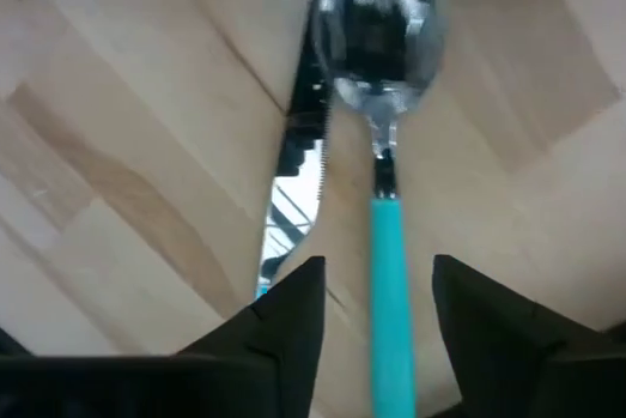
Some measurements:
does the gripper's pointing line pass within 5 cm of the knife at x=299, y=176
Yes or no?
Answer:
Yes.
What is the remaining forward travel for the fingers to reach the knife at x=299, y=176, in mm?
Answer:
Roughly 48 mm ahead of the tips.
